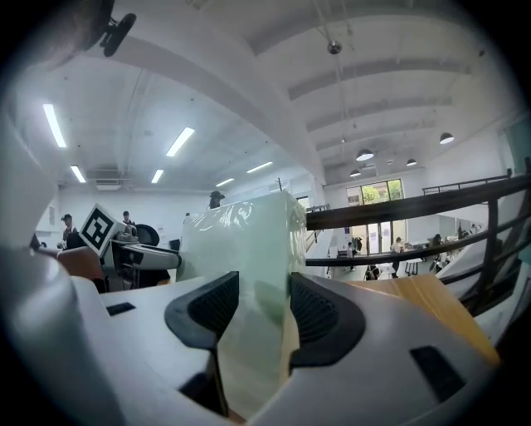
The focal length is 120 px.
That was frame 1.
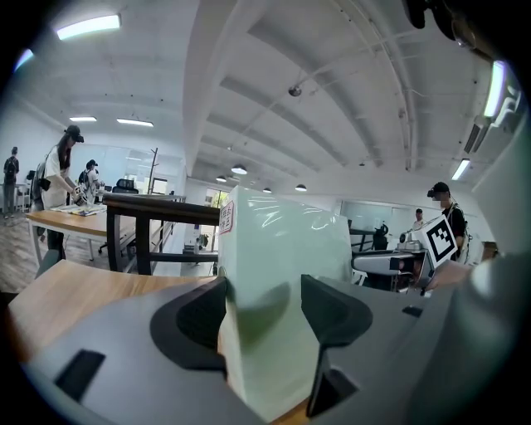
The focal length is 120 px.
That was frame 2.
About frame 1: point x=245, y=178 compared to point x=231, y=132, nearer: point x=231, y=132
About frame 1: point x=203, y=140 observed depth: 367cm
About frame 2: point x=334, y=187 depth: 581cm
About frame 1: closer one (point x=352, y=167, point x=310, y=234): point x=310, y=234
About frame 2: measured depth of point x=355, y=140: 330cm
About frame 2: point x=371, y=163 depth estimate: 401cm
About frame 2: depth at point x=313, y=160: 570cm
